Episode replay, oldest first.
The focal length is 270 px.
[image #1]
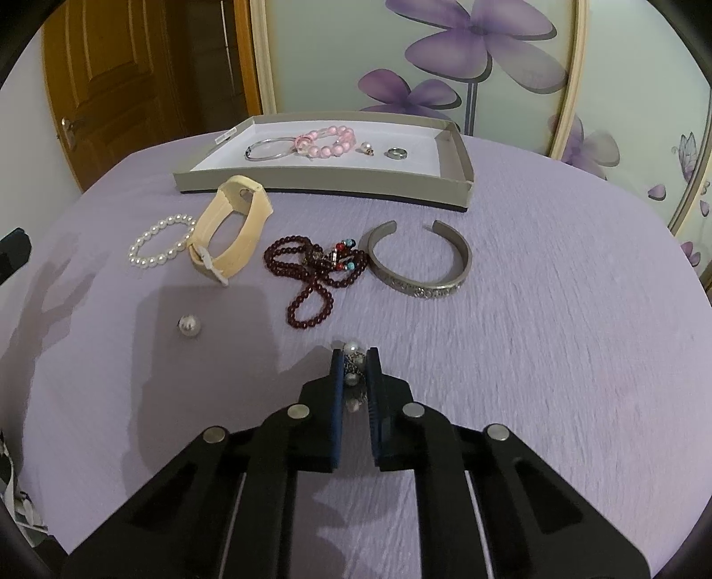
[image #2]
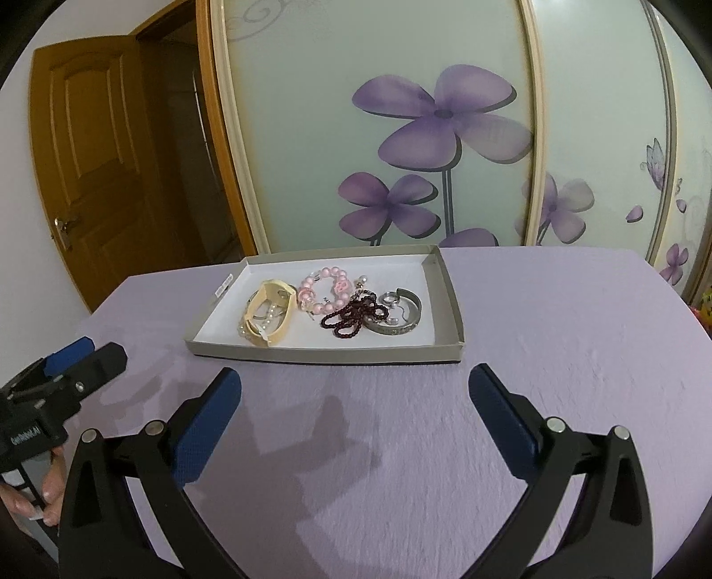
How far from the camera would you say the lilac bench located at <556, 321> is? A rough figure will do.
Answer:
256 mm
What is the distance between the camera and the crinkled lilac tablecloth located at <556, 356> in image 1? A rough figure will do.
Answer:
125 mm
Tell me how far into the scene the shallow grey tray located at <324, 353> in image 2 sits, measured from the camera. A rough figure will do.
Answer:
245 mm
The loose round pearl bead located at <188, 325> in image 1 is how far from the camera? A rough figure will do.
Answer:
136 mm
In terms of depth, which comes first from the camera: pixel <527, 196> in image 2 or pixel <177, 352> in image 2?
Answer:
pixel <177, 352> in image 2
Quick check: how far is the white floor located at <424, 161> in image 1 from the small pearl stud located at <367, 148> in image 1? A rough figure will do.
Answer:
64 mm
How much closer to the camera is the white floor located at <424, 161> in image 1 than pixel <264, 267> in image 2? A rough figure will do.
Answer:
150 mm
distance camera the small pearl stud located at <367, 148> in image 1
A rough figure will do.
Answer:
274 mm
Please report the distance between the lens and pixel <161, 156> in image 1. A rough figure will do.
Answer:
361 mm
